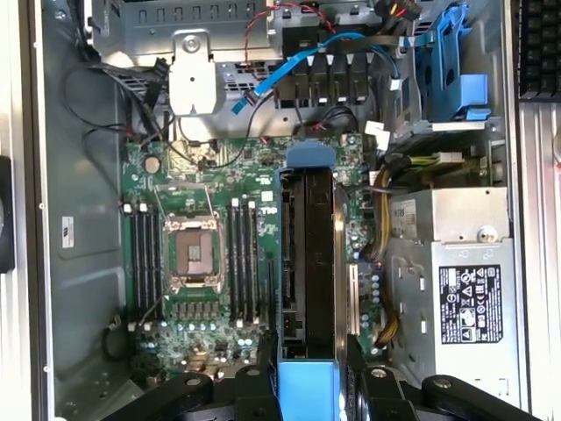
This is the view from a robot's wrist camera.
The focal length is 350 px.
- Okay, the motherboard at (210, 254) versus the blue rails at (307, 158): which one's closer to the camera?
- the blue rails
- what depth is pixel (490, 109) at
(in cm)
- approximately 31 cm
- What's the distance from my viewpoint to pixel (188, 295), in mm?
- approximately 439 mm
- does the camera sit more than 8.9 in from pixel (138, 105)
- yes
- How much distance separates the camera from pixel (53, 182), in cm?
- approximately 31 cm
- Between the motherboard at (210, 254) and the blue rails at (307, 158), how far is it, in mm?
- approximately 332 mm
